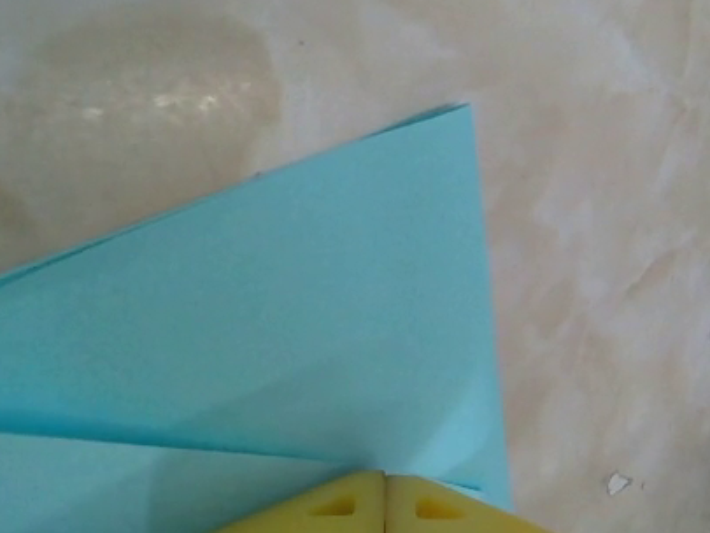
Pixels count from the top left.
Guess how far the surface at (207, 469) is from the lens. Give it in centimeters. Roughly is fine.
It's about 8 cm away.
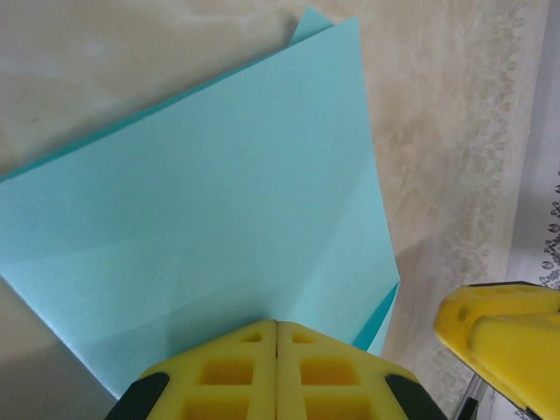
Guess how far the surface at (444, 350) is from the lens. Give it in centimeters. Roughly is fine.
It's about 28 cm away.
